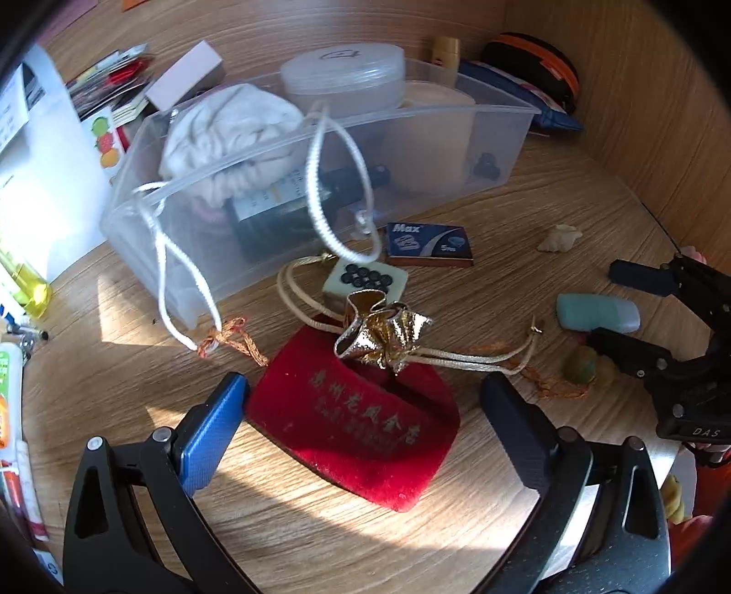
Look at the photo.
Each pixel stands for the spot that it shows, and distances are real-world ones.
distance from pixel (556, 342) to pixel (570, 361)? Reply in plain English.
Straight-line distance, pixel (556, 342) to pixel (570, 361): 0.016 metres.
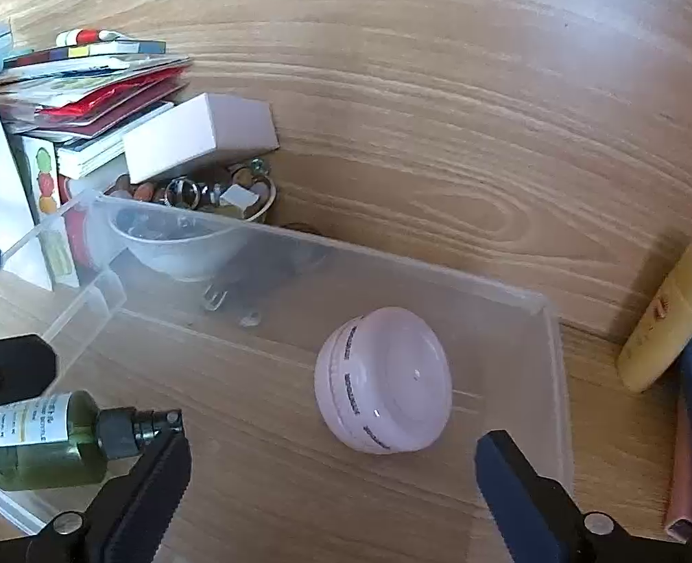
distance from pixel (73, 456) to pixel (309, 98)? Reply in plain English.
Straight-line distance, pixel (73, 456) to pixel (309, 98): 0.240 metres.
